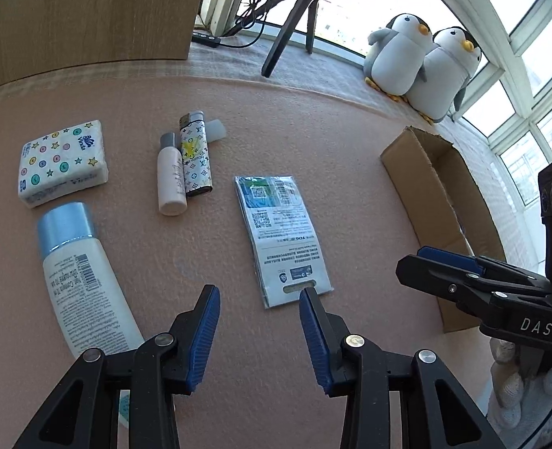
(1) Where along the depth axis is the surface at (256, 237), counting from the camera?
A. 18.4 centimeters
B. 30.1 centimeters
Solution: A.
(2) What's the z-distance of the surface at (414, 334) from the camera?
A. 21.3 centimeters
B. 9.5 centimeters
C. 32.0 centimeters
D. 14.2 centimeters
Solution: A.
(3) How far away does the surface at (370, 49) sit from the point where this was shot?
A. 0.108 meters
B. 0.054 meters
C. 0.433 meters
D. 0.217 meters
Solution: C.
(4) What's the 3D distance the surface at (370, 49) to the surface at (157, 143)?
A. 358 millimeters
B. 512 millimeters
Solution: B.
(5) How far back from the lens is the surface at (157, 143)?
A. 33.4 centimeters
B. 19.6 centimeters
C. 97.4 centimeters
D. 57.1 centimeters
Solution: B.
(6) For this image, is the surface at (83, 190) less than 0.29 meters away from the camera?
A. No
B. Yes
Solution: B.
